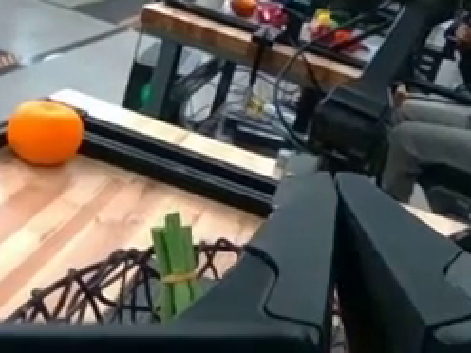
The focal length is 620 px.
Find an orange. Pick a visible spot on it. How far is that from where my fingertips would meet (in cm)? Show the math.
Where the fingertips would meet: at (343, 203), depth ≈ 11.0 cm
Orange: at (44, 131), depth ≈ 64.8 cm
Forward = object depth - fingertip depth = 64.8 - 11.0 = 53.8 cm
Right of the fingertips ≈ -26.6 cm
Down from the fingertips ≈ 1.9 cm
Total distance = sqrt(forward^2 + right^2 + down^2) = sqrt(53.8^2 + (-26.6)^2 + 1.9^2) = 60.0 cm
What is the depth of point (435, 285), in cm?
6.5
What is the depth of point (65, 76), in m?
3.42
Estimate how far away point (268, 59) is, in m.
1.72
